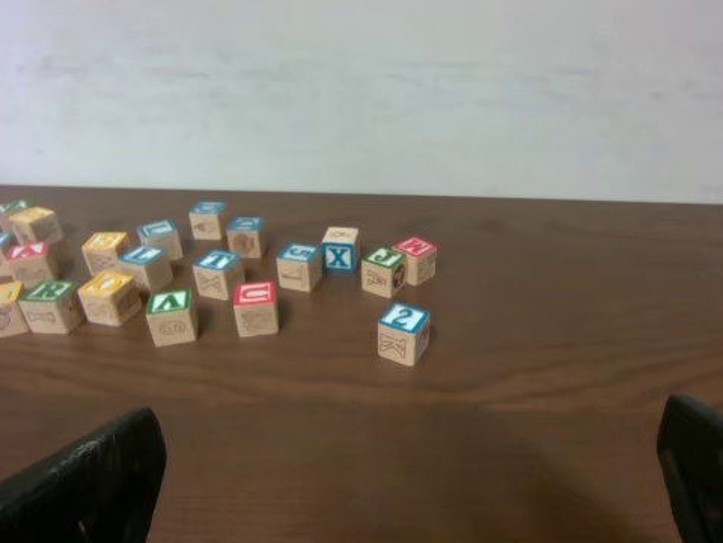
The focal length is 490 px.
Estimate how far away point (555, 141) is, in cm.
58.5
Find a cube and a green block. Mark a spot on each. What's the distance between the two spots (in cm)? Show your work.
Cube: at (402, 323), depth ≈ 34.5 cm
Green block: at (172, 300), depth ≈ 36.3 cm
Difference in the image plane ≈ 17.2 cm
Depth difference = 36.3 − 34.5 = 1.8 cm
Distance = √(difference in the image plane² + depth difference²) = √(17.2² + 1.8²) = 17.3 cm
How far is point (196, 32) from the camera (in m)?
0.530
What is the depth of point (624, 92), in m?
0.555
